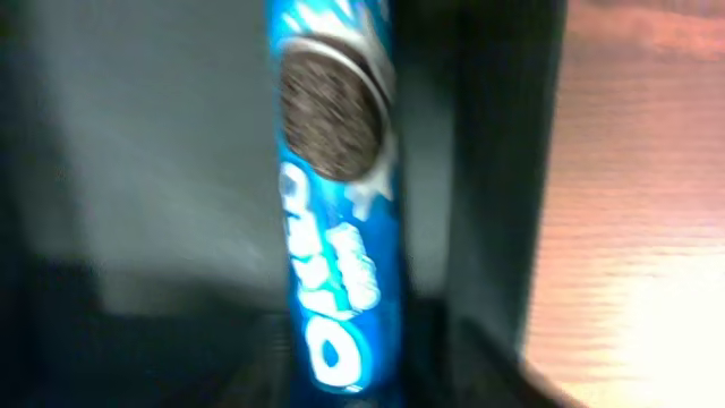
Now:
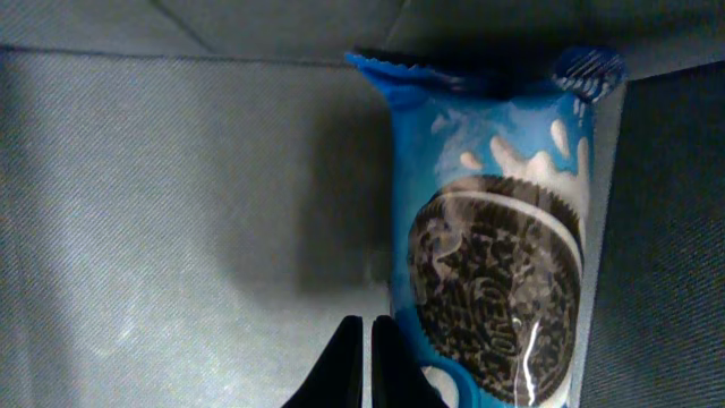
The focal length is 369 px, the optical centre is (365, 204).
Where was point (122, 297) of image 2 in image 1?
[111, 156]
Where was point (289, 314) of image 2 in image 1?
[227, 168]
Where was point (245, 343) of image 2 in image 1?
[198, 190]
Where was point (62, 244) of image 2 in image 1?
[67, 117]
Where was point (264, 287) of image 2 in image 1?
[208, 148]
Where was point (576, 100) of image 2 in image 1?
out of view
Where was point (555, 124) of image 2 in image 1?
out of view
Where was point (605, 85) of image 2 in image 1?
out of view
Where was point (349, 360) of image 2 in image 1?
on the gripper
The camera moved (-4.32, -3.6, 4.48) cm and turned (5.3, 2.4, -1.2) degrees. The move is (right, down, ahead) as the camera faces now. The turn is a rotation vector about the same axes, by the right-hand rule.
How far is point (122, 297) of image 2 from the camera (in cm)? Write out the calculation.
In image 1: (111, 156)
Lens distortion: small
With the camera's turn undone = (111, 156) rotated by (-5.3, -2.4, 1.2) degrees = (91, 184)
Disparity in y = 184 − 297 = -113 px
Pixels from centre = 184 − 204 = -20 px
Depth = (focal length × move down − pixels from centre × move ahead) / disparity = (369 × (-3.6) − (-20) × 4.48) / (-113) = (-1328.4 − (-89.6)) / (-113) = -1238.8 / (-113) = 11.0 cm
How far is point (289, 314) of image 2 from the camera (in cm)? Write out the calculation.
In image 1: (227, 168)
Lens distortion: small
With the camera's turn undone = (227, 168) rotated by (-5.3, -2.4, 1.2) degrees = (210, 199)
Disparity in y = 199 − 314 = -115 px
Pixels from centre = 199 − 204 = -5 px
Depth = (focal length × move down − pixels from centre × move ahead) / disparity = (369 × (-3.6) − (-5) × 4.48) / (-115) = (-1328.4 − (-22.4)) / (-115) = -1306 / (-115) = 11.4 cm
